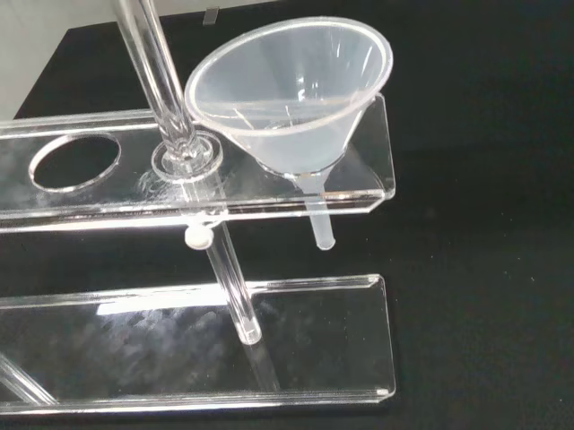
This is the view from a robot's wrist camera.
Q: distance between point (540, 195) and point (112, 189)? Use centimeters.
35.4

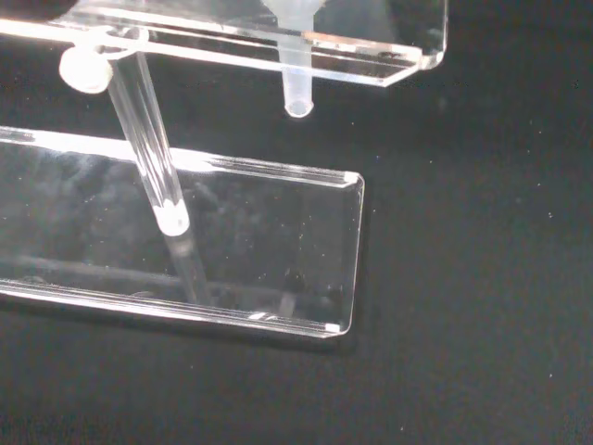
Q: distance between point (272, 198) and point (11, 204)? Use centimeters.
14.1

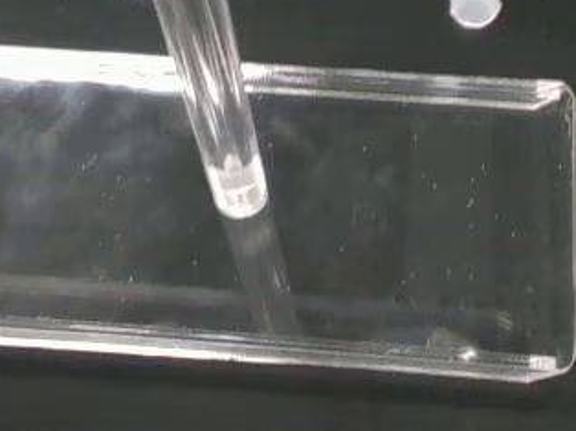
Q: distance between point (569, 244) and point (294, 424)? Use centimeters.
9.5

